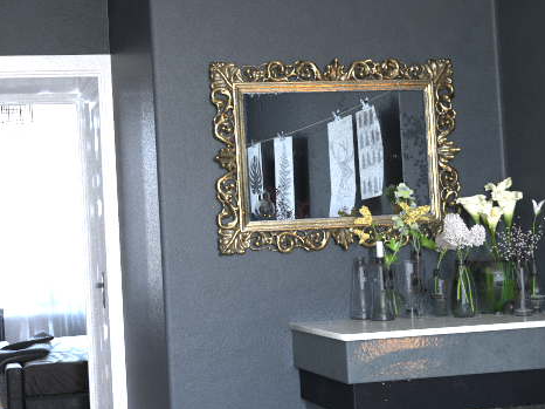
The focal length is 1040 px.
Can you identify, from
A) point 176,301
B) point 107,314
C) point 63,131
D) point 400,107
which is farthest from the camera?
point 63,131

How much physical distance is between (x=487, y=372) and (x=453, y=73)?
1338 mm

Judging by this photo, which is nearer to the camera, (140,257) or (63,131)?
(140,257)

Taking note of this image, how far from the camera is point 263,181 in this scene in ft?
13.7

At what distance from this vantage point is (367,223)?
4.21m

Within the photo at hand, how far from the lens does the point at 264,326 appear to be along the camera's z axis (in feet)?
13.7

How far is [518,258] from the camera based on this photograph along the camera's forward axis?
4.10 metres

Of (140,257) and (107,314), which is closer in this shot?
(140,257)

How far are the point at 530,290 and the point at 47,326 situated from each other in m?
6.22

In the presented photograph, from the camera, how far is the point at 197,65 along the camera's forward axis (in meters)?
4.15

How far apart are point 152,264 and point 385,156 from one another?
1058 mm

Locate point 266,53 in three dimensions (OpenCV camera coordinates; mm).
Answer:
(-28, -614, 4237)

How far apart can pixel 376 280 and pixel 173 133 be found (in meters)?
0.99

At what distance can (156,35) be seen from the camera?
4.10 meters

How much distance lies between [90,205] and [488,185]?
252 cm

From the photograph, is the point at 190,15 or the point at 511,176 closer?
the point at 190,15

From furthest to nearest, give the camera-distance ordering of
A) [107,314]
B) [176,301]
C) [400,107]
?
[107,314]
[400,107]
[176,301]

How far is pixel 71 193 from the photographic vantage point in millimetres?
9545

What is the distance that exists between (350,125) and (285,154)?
0.99 ft

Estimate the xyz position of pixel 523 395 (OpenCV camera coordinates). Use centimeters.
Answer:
(90, 69, 384)

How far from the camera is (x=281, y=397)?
419cm

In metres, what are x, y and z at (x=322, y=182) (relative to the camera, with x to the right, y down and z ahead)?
(0.20, -0.09, 4.26)

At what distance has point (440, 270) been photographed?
14.5 feet
